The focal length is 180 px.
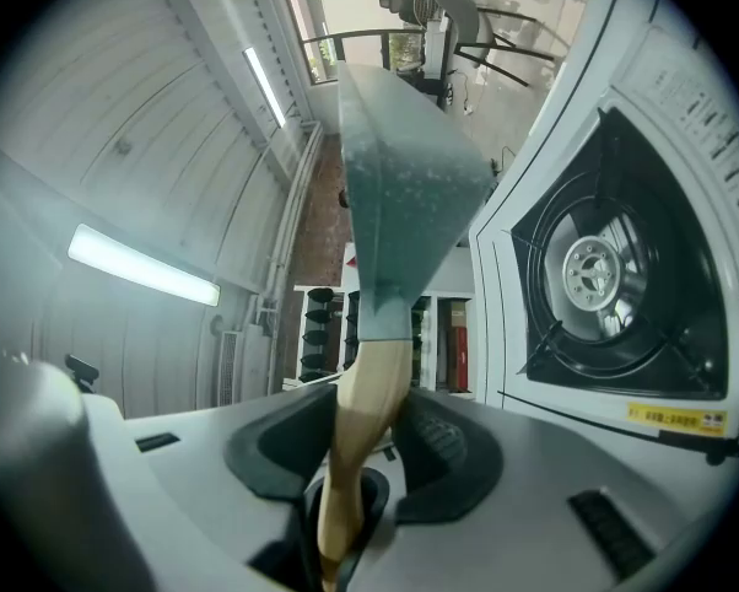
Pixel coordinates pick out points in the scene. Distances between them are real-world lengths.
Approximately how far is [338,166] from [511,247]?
3482mm

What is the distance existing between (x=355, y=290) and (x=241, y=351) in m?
1.450

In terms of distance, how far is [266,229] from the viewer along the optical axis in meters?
2.337

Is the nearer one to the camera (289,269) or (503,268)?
(503,268)

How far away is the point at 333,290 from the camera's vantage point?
178.7 cm

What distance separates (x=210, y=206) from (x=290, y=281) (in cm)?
139.5

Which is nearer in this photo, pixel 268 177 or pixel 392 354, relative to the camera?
pixel 392 354

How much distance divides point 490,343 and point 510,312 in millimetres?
105

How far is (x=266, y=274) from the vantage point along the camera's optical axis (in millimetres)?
2363

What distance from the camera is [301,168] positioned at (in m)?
2.538

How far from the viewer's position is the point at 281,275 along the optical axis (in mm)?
2323

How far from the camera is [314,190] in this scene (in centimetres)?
282.3

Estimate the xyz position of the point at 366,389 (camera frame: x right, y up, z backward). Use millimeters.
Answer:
(-1, -47, -86)

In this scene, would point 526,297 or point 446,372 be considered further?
point 446,372

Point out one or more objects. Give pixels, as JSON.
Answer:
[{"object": "stove", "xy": [602, 275]}]

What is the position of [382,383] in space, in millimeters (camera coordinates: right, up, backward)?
(6, -44, -87)

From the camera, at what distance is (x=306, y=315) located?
172.9cm

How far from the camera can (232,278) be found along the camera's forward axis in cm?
170.8
